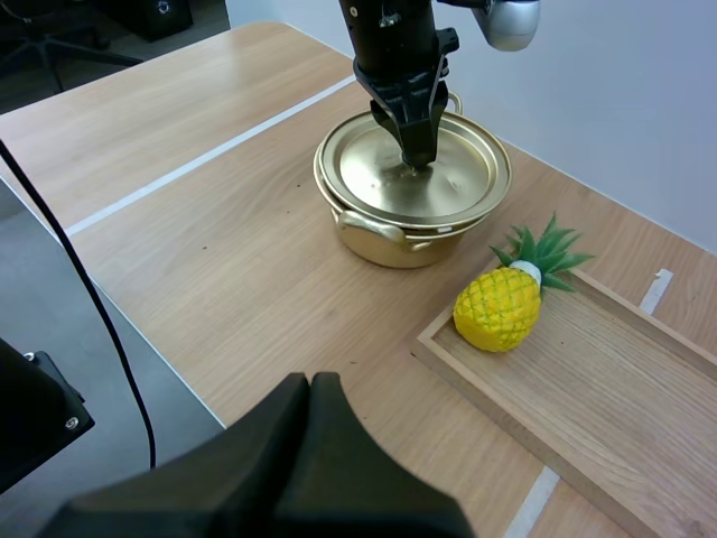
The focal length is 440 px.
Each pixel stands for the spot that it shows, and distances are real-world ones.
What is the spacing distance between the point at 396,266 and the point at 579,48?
10.98 inches

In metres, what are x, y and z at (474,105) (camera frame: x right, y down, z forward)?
(0.140, -0.208, 0.535)

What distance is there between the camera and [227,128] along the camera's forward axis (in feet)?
1.685

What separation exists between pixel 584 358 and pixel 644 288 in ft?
0.393

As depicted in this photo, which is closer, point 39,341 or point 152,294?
point 152,294

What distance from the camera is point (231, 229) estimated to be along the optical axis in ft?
1.384

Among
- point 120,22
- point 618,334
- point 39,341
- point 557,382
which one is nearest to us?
point 557,382

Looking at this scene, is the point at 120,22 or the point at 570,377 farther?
the point at 120,22

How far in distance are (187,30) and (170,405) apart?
176.5 cm

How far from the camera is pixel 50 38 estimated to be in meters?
1.604

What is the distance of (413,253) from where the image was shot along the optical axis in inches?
14.77

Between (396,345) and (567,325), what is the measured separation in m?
0.149

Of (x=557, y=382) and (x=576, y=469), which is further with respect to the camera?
(x=557, y=382)

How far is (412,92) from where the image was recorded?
294 mm

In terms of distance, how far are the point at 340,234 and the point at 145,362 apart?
858 millimetres

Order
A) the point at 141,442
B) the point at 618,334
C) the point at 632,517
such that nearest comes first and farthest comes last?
the point at 632,517
the point at 618,334
the point at 141,442

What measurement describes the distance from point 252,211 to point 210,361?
0.538 ft

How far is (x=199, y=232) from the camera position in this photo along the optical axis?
0.417 meters

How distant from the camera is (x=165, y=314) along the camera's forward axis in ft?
1.190

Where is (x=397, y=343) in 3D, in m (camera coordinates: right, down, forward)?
(0.030, 0.058, 0.361)

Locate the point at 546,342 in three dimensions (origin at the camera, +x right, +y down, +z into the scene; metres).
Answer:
(0.154, 0.057, 0.360)

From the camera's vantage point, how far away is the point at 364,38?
27.4 cm

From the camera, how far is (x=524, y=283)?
0.324 m
